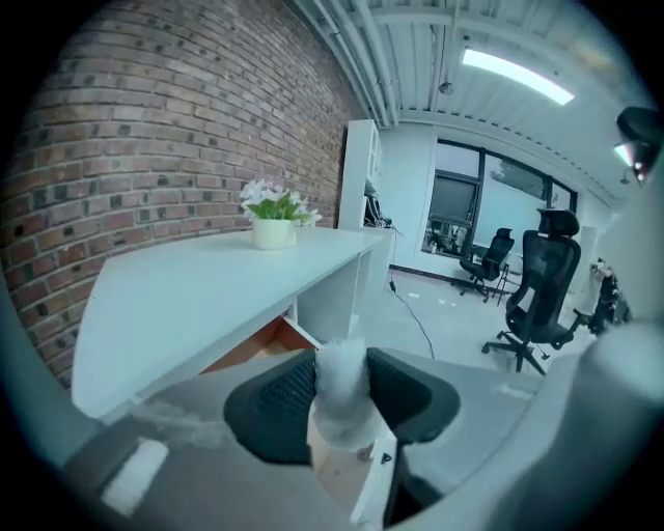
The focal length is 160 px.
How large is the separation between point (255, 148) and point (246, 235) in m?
0.470

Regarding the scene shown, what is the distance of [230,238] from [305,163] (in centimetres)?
81.6

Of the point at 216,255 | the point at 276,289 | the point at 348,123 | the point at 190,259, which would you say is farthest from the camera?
the point at 348,123

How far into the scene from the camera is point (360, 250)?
1.831ft

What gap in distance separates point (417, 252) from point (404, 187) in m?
1.075

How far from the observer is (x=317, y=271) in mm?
301

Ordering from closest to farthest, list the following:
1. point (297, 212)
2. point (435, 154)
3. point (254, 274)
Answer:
point (254, 274), point (297, 212), point (435, 154)

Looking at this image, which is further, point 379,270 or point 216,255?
point 379,270

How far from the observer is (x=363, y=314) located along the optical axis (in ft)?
4.316

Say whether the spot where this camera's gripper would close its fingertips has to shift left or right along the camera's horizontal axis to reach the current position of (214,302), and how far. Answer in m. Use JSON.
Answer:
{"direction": "left", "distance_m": 0.154}

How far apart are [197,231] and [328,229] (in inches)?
30.09

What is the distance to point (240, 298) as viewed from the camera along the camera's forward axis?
18.0 centimetres

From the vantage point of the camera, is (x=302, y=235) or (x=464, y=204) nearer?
(x=302, y=235)

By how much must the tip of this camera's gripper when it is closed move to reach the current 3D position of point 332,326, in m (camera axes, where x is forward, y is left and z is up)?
(0.812, 0.022, -0.304)

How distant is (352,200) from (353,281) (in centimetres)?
101.8

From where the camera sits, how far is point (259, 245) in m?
0.377

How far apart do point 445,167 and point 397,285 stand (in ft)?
7.245

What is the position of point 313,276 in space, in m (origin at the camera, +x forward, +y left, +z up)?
(0.279, 0.037, -0.016)

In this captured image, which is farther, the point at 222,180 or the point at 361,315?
the point at 361,315

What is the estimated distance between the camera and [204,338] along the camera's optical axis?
0.375 ft

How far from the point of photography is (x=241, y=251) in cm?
36.4

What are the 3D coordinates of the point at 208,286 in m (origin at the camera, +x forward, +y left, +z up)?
(0.188, 0.181, -0.027)

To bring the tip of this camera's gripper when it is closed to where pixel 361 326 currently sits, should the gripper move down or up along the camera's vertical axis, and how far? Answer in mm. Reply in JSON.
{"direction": "down", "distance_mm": 405}

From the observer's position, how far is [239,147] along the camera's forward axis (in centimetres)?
54.8

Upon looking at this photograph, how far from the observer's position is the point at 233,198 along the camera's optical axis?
616mm

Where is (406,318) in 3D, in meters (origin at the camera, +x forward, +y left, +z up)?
(1.294, -0.638, -0.458)

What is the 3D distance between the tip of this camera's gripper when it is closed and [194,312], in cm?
16.5
